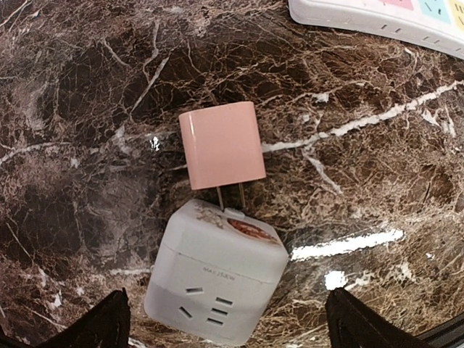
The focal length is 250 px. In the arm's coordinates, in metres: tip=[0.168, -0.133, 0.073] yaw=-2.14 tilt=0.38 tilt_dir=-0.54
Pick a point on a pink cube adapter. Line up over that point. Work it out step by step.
Pink cube adapter: at (221, 141)
Where the gripper would land: (232, 297)
Offset right in the picture ≈ -0.005 m
Offset up in the picture ≈ 0.069 m
Picture right, in the arm's axes = (cos(yaw), sin(yaw)) = (cos(-2.14), sin(-2.14)) = (-0.539, -0.842)
Picture up, in the arm's axes = (-sin(yaw), cos(yaw)) = (0.842, -0.539)
Move = offset right × picture right + offset up × picture up = -0.005 × (-0.539, -0.842) + 0.069 × (0.842, -0.539) = (0.061, -0.033) m
New position = tip + move = (0.168, -0.133) + (0.061, -0.033) = (0.229, -0.166) m
Length of the move = √(0.061² + (-0.033)²) = 0.069 m
Lined up before moving (within 0.02 m)? 0.069 ≥ 0.02, so no
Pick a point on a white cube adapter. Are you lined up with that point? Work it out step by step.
White cube adapter: at (221, 261)
Where the gripper would land: (232, 297)
Offset right in the picture ≈ -0.004 m
Offset up in the picture ≈ 0.018 m
Picture right, in the arm's axes = (cos(yaw), sin(yaw)) = (cos(-2.14), sin(-2.14)) = (-0.539, -0.842)
Picture up, in the arm's axes = (-sin(yaw), cos(yaw)) = (0.842, -0.539)
Move = offset right × picture right + offset up × picture up = -0.004 × (-0.539, -0.842) + 0.018 × (0.842, -0.539) = (0.017, -0.006) m
New position = tip + move = (0.168, -0.133) + (0.017, -0.006) = (0.185, -0.139) m
Length of the move = √(0.017² + (-0.006)²) = 0.018 m
Lined up (within 0.02 m)? 0.018 < 0.02, so yes
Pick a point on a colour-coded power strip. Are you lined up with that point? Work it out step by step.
Colour-coded power strip: at (392, 16)
Where the gripper would land: (232, 297)
Offset right in the picture ≈ 0.110 m
Offset up in the picture ≈ 0.156 m
Picture right, in the arm's axes = (cos(yaw), sin(yaw)) = (cos(-2.14), sin(-2.14)) = (-0.539, -0.842)
Picture up, in the arm's axes = (-sin(yaw), cos(yaw)) = (0.842, -0.539)
Move = offset right × picture right + offset up × picture up = 0.110 × (-0.539, -0.842) + 0.156 × (0.842, -0.539) = (0.072, -0.177) m
New position = tip + move = (0.168, -0.133) + (0.072, -0.177) = (0.240, -0.310) m
Length of the move = √(0.072² + (-0.177)²) = 0.191 m
Lined up (within 0.02 m)? 0.191 ≥ 0.02, so no
